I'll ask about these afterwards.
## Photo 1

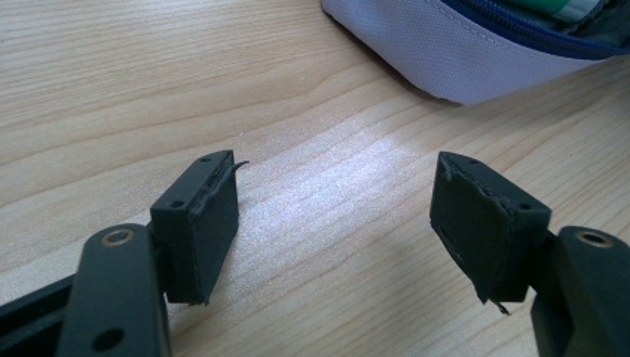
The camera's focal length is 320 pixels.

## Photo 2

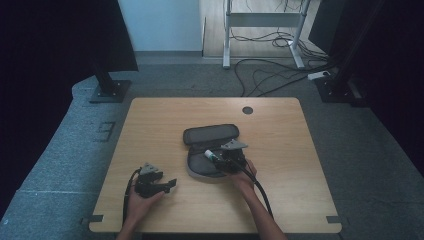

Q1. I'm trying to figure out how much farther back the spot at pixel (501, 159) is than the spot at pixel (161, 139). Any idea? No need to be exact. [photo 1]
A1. 3 centimeters

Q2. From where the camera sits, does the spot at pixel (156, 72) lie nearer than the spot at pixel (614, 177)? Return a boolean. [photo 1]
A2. true

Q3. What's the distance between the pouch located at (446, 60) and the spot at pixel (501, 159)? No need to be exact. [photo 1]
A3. 5 centimeters

